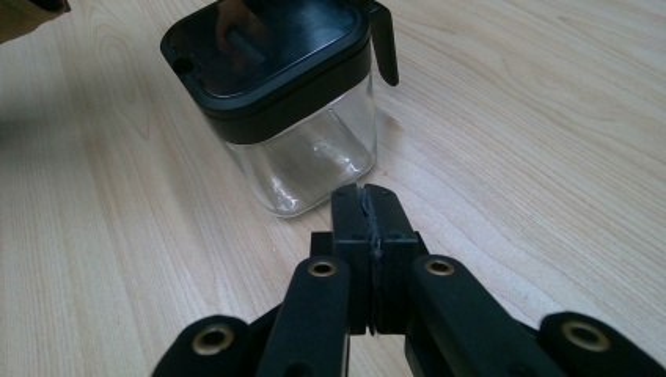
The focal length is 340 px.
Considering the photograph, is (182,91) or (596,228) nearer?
(596,228)

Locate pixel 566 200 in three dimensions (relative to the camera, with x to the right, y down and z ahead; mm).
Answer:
(118, 6, 170)

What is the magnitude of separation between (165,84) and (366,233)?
0.263 m

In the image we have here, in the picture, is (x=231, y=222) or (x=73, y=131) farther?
(x=73, y=131)

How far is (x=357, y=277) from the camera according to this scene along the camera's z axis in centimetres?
7.8

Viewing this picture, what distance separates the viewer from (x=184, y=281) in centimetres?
17.9

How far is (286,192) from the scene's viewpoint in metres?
0.166

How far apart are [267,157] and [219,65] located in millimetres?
39

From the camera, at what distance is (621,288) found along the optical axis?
0.475 feet

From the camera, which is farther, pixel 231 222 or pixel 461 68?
pixel 461 68

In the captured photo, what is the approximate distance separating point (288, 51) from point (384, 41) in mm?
69

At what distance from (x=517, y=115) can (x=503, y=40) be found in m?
0.075

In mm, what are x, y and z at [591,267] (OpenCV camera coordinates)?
(116, 36, 151)

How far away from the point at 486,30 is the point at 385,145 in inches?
5.15

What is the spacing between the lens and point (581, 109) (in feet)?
0.656

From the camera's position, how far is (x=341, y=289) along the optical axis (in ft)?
0.207

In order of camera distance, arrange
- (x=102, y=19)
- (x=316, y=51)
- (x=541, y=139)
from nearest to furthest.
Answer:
(x=316, y=51) < (x=541, y=139) < (x=102, y=19)

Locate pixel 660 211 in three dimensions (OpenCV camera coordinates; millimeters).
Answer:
(155, 11, 160)

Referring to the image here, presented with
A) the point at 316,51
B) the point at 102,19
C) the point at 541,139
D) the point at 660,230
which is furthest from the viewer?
the point at 102,19

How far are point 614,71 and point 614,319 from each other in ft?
0.520

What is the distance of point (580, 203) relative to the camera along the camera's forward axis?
0.553 ft

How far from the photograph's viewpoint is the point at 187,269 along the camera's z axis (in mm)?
183

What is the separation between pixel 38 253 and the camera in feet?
0.666
